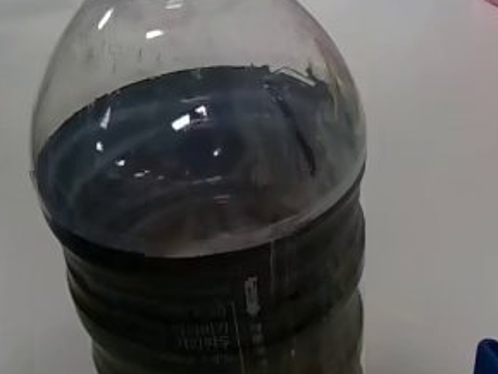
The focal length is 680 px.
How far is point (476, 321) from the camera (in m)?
0.247
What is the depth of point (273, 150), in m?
0.115
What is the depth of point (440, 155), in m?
0.331
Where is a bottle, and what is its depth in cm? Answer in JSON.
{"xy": [200, 168], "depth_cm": 11.4}
